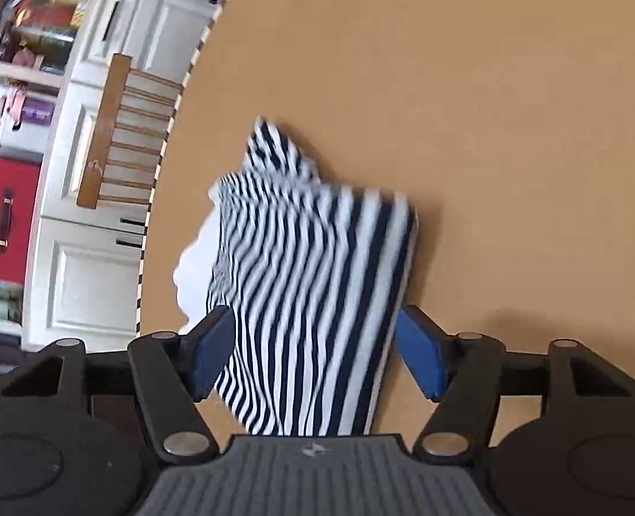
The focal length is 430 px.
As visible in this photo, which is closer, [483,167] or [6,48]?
[483,167]

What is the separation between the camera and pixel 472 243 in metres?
0.202

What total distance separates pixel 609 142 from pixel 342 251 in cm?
16.8

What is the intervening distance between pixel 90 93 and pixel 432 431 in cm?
141.8

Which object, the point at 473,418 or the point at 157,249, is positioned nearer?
the point at 473,418

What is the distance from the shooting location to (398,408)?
0.738ft

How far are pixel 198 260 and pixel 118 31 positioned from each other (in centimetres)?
110.8

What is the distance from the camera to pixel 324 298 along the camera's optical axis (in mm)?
280

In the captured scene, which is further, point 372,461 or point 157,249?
point 157,249

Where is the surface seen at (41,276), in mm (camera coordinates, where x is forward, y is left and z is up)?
(1191, 870, -80)

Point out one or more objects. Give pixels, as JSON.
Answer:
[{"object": "striped garment", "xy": [308, 277]}]

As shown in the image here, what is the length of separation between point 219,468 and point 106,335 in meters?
1.477

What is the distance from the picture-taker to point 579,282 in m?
0.153

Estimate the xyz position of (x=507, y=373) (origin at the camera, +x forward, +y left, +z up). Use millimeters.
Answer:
(86, -41, -26)

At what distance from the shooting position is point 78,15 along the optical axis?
1126mm

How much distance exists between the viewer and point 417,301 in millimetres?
227

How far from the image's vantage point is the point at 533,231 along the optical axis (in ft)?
0.572

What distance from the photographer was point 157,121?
1219mm
